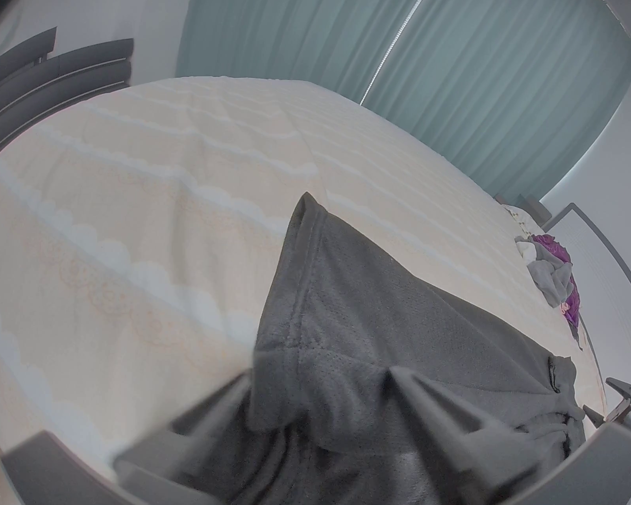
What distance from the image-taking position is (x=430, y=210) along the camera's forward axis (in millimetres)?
288

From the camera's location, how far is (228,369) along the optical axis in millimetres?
74

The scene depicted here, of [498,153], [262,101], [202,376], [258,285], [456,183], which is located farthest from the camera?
[498,153]

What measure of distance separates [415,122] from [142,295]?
5.369ft

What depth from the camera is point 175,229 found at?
10.8cm

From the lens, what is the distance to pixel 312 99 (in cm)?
56.1

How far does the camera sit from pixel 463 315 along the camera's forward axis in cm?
16.4

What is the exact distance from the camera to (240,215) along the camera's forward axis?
0.448 ft

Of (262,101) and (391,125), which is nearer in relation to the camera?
(262,101)

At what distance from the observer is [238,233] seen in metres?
0.127

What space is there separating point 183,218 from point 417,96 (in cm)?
158.5

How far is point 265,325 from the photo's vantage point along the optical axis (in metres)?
0.097

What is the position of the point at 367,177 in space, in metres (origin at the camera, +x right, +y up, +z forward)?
(0.068, 0.102, 0.261)

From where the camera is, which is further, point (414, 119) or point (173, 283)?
point (414, 119)

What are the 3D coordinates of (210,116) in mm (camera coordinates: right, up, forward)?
(-136, 178, 224)

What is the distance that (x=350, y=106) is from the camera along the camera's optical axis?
0.763 metres

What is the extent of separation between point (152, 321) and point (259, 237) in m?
0.078

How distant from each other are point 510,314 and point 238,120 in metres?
0.452

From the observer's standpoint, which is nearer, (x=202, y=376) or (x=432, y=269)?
(x=202, y=376)

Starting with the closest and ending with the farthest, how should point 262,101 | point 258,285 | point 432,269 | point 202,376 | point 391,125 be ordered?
point 202,376
point 258,285
point 432,269
point 262,101
point 391,125

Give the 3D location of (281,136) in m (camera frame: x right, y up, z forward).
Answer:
(-0.043, 0.145, 0.238)

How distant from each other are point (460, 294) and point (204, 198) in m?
0.247

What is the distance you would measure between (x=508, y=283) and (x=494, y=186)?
5.358ft
